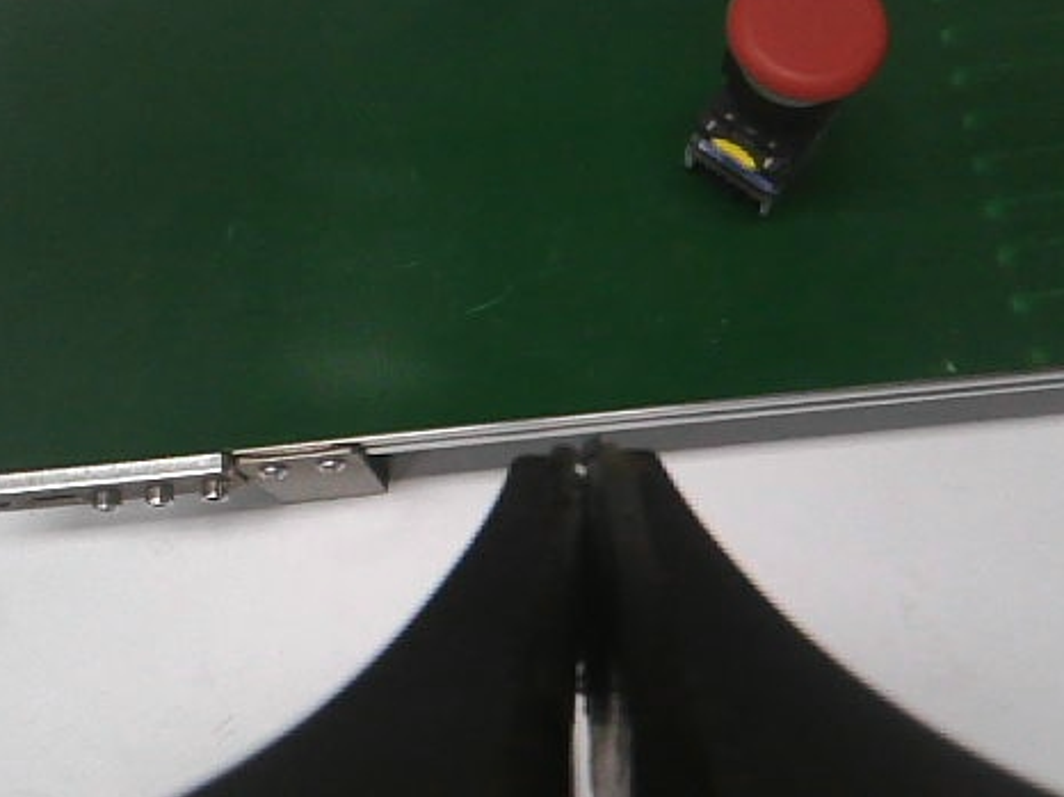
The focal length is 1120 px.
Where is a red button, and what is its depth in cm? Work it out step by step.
Position in the image: (807, 19)
Opposite edges: (727, 30), (887, 30)
Size in pixels = 887 - 727 = 160 px
True size ~ 3.6 cm
Depth = focal length * true size / size in pixels = 1120 * 3.6 / 160 = 25.2 cm
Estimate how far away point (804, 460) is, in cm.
37.6
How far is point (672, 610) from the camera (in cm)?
8.4
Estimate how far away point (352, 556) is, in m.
0.360
